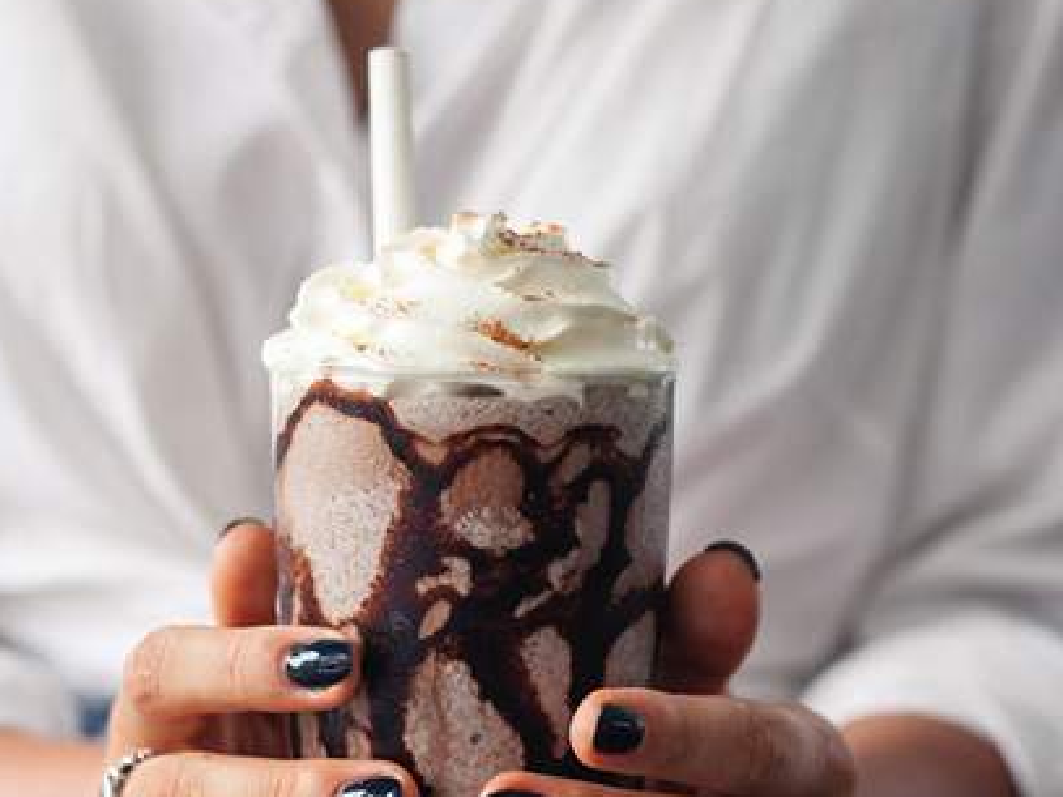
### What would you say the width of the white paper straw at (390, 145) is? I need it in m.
I'd say 0.008 m.

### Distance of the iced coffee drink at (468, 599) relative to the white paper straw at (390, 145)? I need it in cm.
About 10.3 cm.

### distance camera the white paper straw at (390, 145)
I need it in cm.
About 79.7 cm.

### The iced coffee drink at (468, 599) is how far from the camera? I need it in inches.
The depth is 30.0 in.

